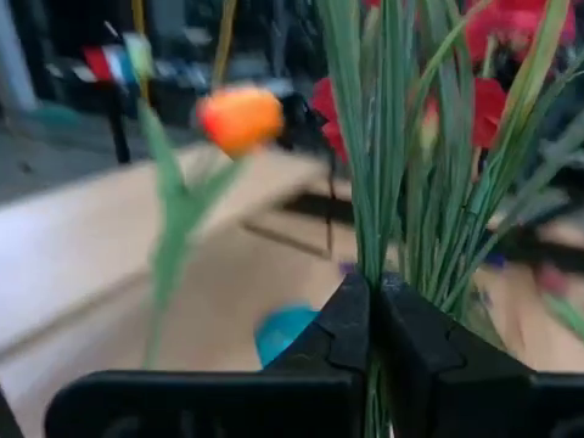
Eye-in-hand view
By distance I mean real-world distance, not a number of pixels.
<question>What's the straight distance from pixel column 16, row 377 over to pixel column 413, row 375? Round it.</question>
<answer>47 cm.</answer>
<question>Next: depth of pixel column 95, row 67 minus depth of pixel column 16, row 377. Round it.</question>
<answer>186 cm.</answer>
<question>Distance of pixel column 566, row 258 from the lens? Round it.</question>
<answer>55 cm.</answer>
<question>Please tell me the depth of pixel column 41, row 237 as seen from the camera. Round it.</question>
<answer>36 cm.</answer>
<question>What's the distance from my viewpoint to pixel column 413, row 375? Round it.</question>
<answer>7 cm.</answer>
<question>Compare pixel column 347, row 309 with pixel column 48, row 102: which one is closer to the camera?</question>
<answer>Pixel column 347, row 309.</answer>
